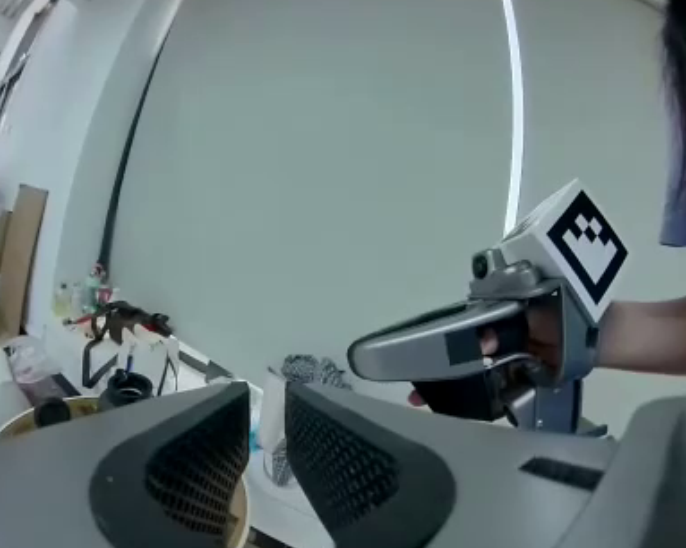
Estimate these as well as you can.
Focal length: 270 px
Operator: Point (434, 20) is how far from the camera?
Robot: About 75.8 cm.
Operator: Need depth of point (452, 178) from the camera.
Robot: About 78.4 cm.
Operator: how far is it the teapot at (128, 389) to point (482, 160)
Robot: About 109.5 cm.
Operator: So how far away from us is point (455, 231) in this picture?
Robot: About 78.9 cm.
Operator: From this vantage point, how far off is point (294, 355)?
Robot: About 85.1 cm.
Operator: checking depth order, point (183, 22) or the teapot at (128, 389) nearer the camera?
Robot: The teapot at (128, 389).
Operator: In this picture, how far from the camera is point (208, 466)?
Robot: About 7.6 cm.
